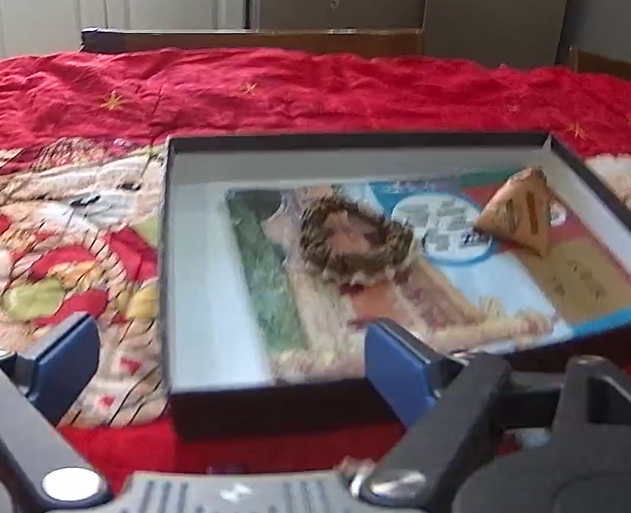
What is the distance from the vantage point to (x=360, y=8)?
1.368 meters

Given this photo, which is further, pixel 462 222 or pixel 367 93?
pixel 367 93

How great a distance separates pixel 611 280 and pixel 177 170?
0.317m

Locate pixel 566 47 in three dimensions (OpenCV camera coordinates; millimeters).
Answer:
(806, -620, 1538)

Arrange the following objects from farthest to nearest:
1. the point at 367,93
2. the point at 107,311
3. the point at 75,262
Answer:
the point at 367,93 → the point at 75,262 → the point at 107,311

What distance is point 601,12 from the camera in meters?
1.366

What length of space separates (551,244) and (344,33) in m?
0.460

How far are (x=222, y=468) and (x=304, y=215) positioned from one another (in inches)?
6.57

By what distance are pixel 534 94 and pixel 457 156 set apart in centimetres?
24.2

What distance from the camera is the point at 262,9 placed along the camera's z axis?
134.0 centimetres

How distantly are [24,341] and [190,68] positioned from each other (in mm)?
387

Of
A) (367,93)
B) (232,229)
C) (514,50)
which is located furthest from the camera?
(514,50)

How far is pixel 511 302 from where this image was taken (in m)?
0.331

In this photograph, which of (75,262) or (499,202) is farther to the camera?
(499,202)

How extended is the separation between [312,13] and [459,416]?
1.437m

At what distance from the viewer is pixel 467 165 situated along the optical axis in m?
0.437

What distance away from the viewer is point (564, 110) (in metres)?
0.575

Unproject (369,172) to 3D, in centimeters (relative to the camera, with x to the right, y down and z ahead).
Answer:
(4.1, -6.2, 41.9)

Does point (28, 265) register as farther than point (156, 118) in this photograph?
No

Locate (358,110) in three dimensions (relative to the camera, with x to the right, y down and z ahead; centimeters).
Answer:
(4.2, -13.7, 52.0)

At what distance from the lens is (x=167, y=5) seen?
5.259 ft

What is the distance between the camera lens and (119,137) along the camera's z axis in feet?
1.473

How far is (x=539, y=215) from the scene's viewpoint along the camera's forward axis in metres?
0.361
